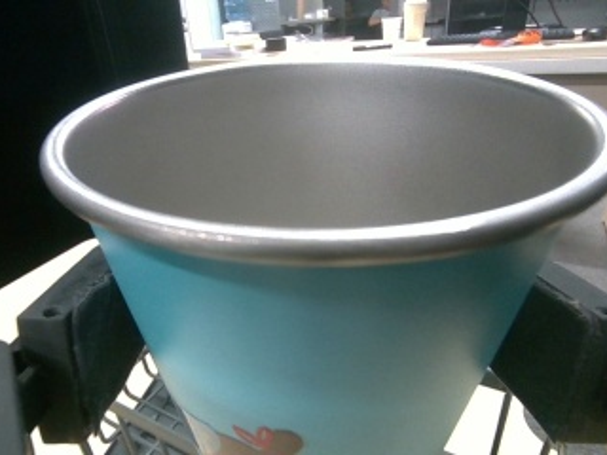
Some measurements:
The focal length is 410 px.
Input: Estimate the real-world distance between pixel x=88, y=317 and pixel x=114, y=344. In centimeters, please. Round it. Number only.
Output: 1
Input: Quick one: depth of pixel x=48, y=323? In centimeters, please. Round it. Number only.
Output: 6
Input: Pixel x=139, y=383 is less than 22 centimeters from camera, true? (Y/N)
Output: N
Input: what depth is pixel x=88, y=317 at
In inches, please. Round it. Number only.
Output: 3
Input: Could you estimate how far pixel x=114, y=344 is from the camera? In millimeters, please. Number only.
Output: 76
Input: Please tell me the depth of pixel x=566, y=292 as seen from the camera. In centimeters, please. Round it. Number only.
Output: 7
